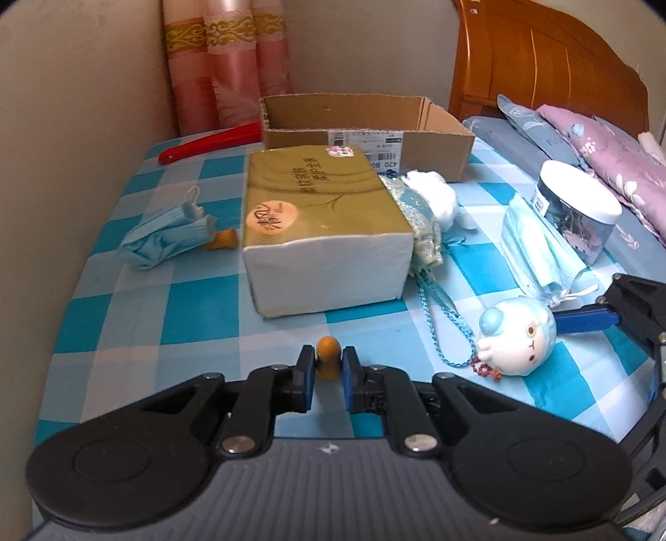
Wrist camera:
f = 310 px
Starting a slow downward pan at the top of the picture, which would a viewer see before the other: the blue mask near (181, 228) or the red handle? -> the red handle
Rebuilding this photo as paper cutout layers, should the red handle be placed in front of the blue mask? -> no
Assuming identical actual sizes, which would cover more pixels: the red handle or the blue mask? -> the blue mask
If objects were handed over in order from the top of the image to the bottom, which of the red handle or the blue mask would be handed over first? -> the red handle
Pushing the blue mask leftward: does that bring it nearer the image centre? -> no
